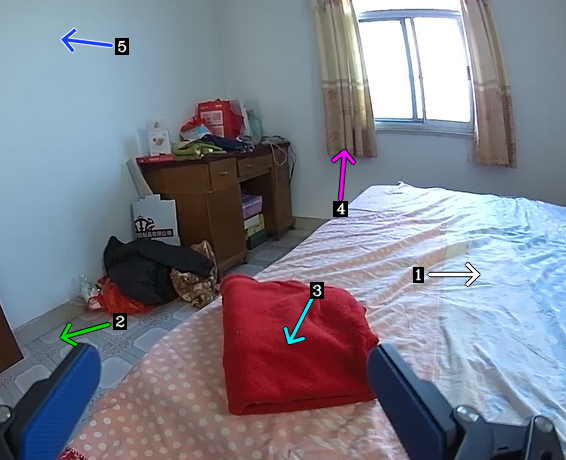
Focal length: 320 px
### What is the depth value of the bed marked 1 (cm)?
The bed marked 1 appears at a camera distance of 64 centimeters.

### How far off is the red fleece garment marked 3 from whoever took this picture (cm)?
The camera sees the red fleece garment marked 3 at a depth of 37 centimeters.

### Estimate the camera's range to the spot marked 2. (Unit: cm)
The z-distance from the camera to the spot marked 2 is 135 centimeters.

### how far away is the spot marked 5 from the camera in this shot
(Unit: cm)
From the viewpoint of this photo, the spot marked 5 is 135 centimeters away.

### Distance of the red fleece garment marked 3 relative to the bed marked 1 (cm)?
The Euclidean distance from the bed marked 1 to the red fleece garment marked 3 measures 52 centimeters.

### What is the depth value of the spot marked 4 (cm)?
From where the picture was taken, the spot marked 4 is about 245 centimeters away.

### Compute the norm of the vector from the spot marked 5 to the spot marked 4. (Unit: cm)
The actual distance between the spot marked 5 and the spot marked 4 is close to 214 centimeters.

